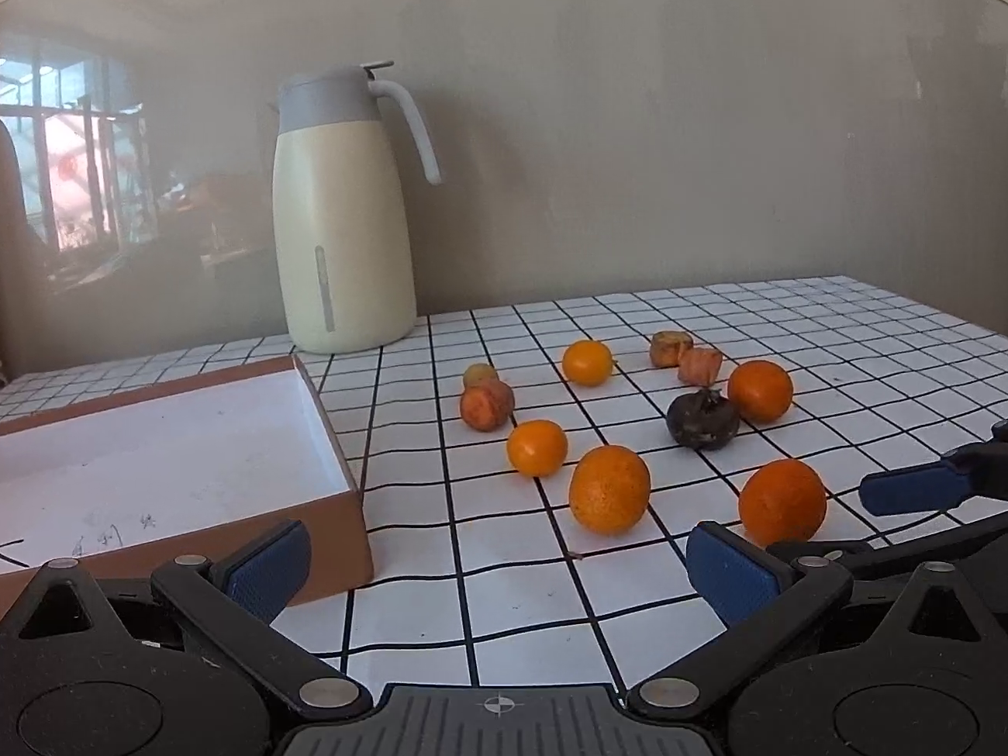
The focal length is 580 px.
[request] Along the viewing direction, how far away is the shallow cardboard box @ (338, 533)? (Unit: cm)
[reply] It's roughly 21.7 cm from the lens.
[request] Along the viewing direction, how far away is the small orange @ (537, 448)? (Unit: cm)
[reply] It's roughly 29.5 cm from the lens.
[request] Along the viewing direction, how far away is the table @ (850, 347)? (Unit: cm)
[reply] It's roughly 44.5 cm from the lens.
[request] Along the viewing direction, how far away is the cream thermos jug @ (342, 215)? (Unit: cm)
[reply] It's roughly 49.1 cm from the lens.
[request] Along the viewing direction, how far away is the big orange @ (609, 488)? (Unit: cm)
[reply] It's roughly 23.9 cm from the lens.
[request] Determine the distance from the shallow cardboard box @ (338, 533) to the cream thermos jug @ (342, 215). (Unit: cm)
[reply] Roughly 35.3 cm.
